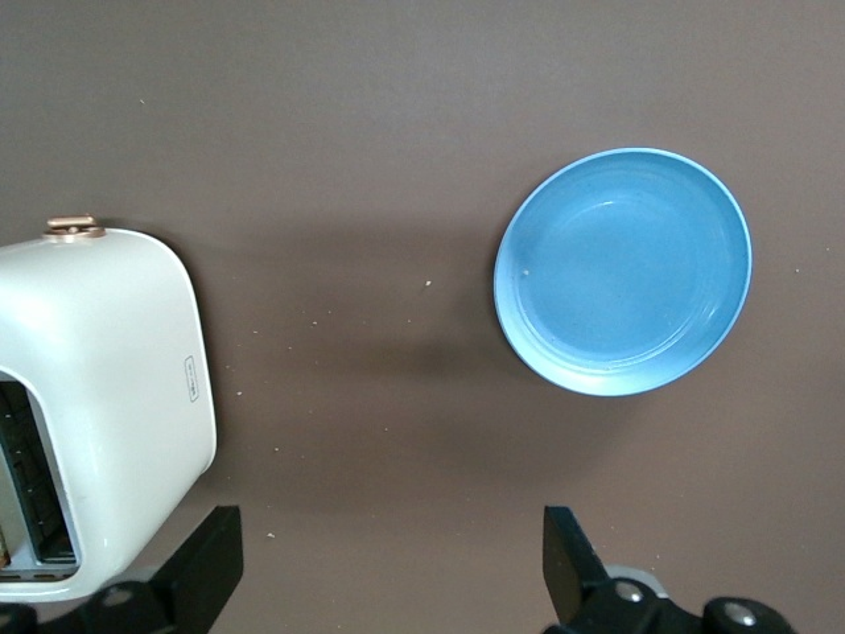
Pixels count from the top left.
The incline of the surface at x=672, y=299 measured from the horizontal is 5 degrees.
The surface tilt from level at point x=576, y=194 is 20 degrees.
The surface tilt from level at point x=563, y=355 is 26 degrees.
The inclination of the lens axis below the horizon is 72 degrees.
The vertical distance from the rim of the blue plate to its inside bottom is 20mm.
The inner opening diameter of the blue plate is 186mm.
